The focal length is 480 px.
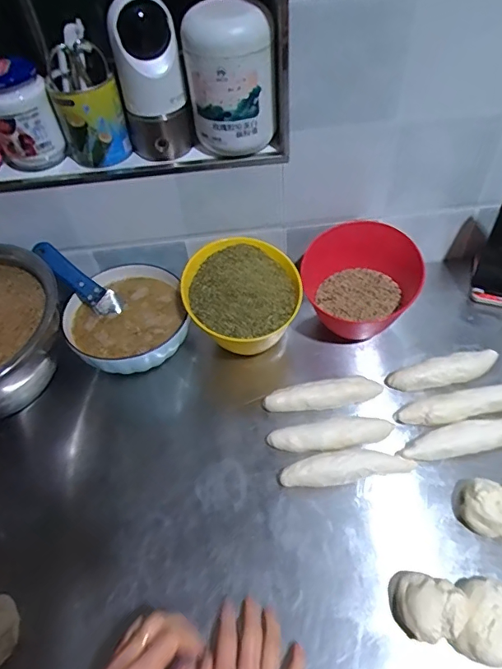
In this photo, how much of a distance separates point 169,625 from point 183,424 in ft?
0.883

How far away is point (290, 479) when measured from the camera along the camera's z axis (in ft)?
1.887

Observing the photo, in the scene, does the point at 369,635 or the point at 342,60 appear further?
the point at 342,60

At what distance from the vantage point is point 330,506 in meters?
0.577

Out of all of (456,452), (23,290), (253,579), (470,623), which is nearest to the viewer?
(470,623)

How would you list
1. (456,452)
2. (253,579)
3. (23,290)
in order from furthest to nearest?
(23,290) → (456,452) → (253,579)

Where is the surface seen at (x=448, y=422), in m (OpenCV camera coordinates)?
(0.255, 0.114, 0.617)

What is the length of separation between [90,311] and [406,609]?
546 mm

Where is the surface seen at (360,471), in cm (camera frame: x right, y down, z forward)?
(13.1, 16.3, 57.0)

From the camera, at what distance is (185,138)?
0.651 meters

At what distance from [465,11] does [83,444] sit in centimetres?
73.5

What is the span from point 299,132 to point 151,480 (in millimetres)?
482

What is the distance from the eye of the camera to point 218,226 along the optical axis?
2.477 ft

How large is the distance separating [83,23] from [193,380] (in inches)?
19.55

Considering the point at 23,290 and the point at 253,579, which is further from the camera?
the point at 23,290

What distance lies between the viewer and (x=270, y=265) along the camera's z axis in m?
0.681

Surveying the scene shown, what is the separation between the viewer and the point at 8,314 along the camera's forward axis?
65.4 centimetres

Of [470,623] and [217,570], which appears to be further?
[217,570]

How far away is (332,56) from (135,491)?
569mm

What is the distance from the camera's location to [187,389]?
29.60 inches

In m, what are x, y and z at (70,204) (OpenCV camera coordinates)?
(-0.263, -0.190, 0.697)

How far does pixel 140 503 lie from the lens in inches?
23.30

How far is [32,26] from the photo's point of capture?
61.8 centimetres
